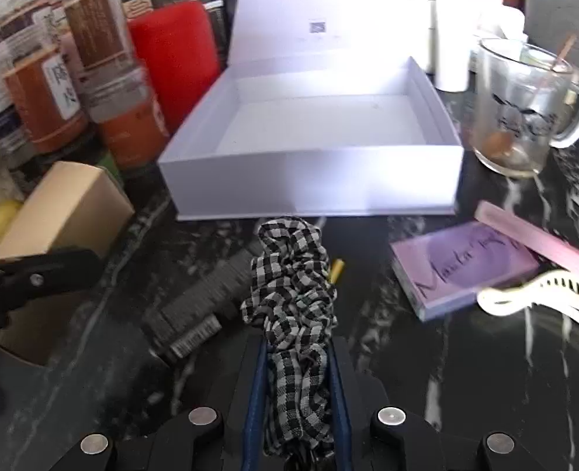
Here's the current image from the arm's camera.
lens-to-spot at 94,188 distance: 156 millimetres.
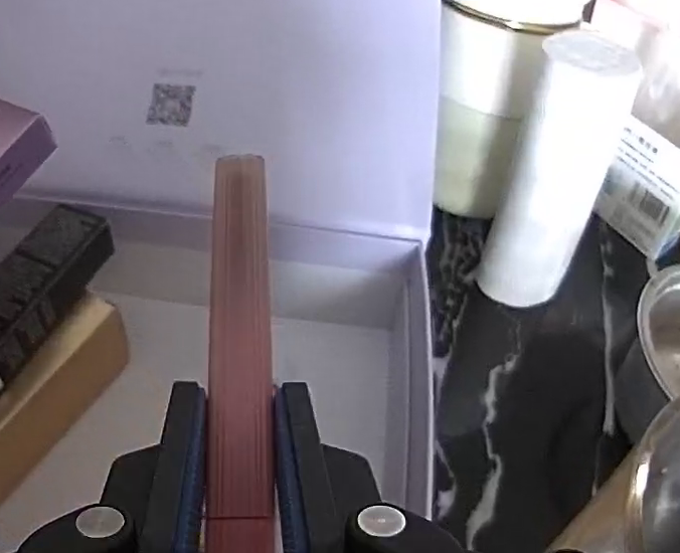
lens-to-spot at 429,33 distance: 254 millimetres.
